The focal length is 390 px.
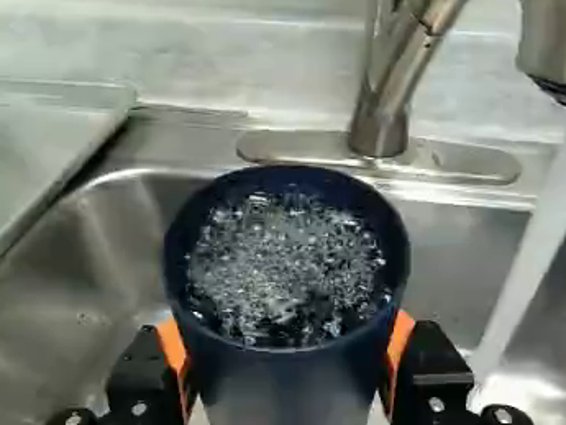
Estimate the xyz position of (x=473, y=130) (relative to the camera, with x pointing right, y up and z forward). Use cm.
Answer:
(19.9, 8.5, 41.7)

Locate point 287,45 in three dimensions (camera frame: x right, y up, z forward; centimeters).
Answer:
(0.5, 16.7, 40.6)

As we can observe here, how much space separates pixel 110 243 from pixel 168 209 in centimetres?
6.4

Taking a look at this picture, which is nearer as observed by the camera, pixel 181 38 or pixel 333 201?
pixel 333 201

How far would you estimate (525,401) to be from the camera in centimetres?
39.6

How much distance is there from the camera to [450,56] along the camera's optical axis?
38.7cm

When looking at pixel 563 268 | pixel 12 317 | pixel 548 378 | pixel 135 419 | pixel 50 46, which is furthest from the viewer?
pixel 50 46

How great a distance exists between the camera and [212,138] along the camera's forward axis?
0.407m

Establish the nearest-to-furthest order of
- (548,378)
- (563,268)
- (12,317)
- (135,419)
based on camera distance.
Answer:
1. (135,419)
2. (12,317)
3. (563,268)
4. (548,378)

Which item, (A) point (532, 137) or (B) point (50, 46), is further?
(B) point (50, 46)

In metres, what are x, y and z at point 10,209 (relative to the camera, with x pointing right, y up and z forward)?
(-0.230, 0.002, 0.331)

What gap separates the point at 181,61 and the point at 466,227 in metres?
0.334

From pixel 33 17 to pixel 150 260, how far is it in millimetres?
288

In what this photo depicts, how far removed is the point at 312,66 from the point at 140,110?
0.197 meters

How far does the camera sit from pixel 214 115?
44.2 centimetres

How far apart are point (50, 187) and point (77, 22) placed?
22.2 centimetres

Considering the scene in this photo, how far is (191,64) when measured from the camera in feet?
1.420

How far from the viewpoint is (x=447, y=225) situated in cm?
35.0

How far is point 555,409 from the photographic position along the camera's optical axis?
1.263 feet

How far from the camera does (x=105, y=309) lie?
1.322 ft

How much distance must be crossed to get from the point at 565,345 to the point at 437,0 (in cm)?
35.3

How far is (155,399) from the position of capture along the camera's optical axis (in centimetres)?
11.9

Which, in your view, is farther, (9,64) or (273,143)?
(9,64)
